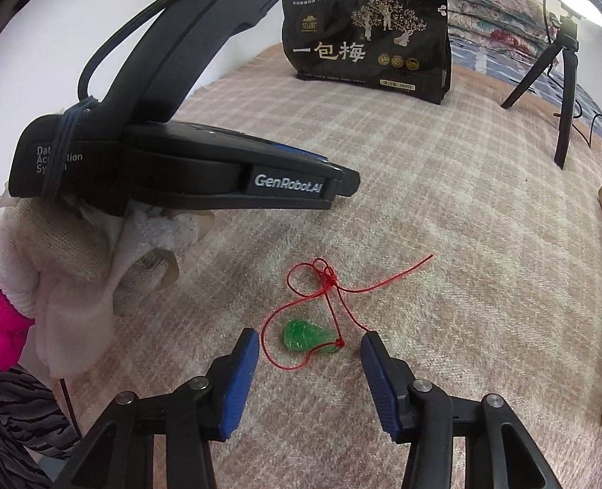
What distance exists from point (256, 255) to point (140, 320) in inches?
4.00

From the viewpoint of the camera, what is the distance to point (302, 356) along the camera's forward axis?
125 mm

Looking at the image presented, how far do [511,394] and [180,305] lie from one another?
0.211m

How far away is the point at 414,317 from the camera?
12.4 centimetres

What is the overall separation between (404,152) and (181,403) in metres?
0.227

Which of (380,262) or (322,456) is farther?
(380,262)

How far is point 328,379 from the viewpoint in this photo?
0.380ft

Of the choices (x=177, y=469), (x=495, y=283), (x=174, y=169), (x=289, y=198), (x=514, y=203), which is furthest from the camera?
(x=514, y=203)

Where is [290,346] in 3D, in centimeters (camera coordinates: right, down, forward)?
(-0.6, 5.4, 13.0)

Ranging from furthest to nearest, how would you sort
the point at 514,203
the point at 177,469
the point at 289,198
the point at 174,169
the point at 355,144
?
the point at 355,144 > the point at 514,203 > the point at 289,198 > the point at 174,169 > the point at 177,469

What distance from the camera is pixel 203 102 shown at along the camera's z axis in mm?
365

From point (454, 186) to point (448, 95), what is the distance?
19.9 cm

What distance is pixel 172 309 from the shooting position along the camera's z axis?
0.519 ft

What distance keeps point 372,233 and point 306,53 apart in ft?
1.031

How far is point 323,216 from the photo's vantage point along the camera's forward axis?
0.572 feet

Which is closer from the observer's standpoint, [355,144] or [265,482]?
[265,482]

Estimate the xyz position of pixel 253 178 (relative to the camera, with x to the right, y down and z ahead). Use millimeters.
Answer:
(-14, -19, 73)

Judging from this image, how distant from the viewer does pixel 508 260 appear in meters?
0.127

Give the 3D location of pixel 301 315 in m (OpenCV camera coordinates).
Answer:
(0.000, 0.039, 0.139)

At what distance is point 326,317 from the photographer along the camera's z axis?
13.5 cm

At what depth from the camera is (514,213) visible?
146mm

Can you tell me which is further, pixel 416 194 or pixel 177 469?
pixel 416 194

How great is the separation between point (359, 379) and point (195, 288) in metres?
0.120
